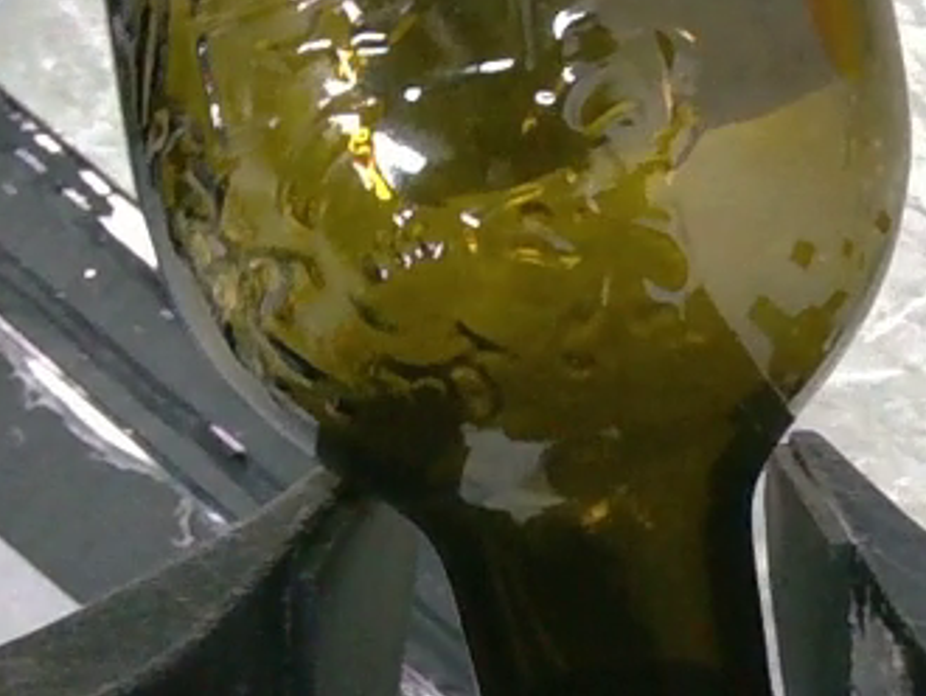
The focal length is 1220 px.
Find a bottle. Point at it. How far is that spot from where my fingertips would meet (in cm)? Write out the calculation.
Where the fingertips would meet: at (597, 456), depth ≈ 14.9 cm
Bottle: at (503, 26), depth ≈ 10.4 cm
Forward = object depth - fingertip depth = 10.4 - 14.9 = -4.5 cm
Right of the fingertips ≈ -0.6 cm
Down from the fingertips ≈ -4.2 cm
Total distance = √(forward² + right² + down²) = √((-4.5)² + (-0.6)² + (-4.2)²) = 6.2 cm
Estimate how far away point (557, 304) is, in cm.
10.6
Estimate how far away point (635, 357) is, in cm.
10.9
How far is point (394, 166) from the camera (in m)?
0.11
